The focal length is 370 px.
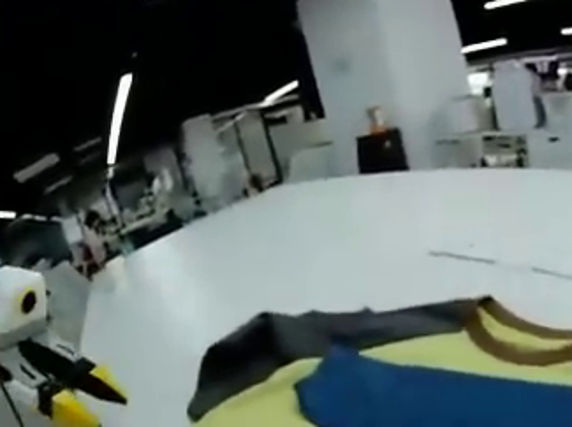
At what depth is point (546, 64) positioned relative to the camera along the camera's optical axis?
3855mm

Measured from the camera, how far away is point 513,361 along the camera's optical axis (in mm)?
236

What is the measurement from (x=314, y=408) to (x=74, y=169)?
5970mm

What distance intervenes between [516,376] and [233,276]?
583mm

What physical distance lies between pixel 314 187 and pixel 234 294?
1.086 m

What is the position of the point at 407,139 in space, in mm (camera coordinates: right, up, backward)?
(907, 602, -2769)

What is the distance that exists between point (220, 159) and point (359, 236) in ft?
16.596

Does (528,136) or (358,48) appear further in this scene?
(358,48)

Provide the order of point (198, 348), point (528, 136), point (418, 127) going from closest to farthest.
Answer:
point (198, 348) → point (528, 136) → point (418, 127)

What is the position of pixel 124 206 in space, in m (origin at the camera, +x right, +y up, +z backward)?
(-2.437, 0.219, -5.264)

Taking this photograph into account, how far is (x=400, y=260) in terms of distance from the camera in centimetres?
52.6

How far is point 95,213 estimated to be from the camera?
5.195 meters

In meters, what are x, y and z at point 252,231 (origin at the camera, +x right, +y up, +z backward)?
(-0.100, -0.050, -1.113)

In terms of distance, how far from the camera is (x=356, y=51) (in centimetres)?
294.4

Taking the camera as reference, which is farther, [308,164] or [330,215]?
[308,164]

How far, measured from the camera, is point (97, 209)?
5.202 m

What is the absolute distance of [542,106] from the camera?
76.36 inches

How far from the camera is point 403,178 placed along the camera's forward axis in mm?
1207

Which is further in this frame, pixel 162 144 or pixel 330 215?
pixel 162 144

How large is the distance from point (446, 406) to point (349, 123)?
3229 millimetres

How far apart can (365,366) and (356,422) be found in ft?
0.224

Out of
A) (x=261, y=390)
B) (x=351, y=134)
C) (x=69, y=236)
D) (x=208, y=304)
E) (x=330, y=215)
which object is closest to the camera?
(x=261, y=390)

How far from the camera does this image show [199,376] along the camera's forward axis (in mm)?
369
